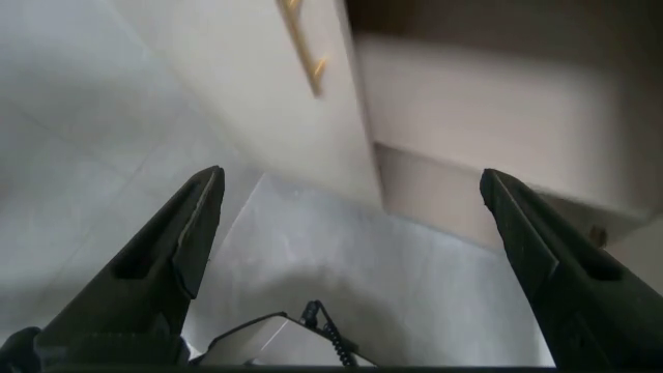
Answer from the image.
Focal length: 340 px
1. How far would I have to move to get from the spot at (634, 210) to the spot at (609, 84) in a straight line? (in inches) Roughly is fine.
8
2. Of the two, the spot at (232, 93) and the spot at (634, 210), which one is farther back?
spot at (232, 93)
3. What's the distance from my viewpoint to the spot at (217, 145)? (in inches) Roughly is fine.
33
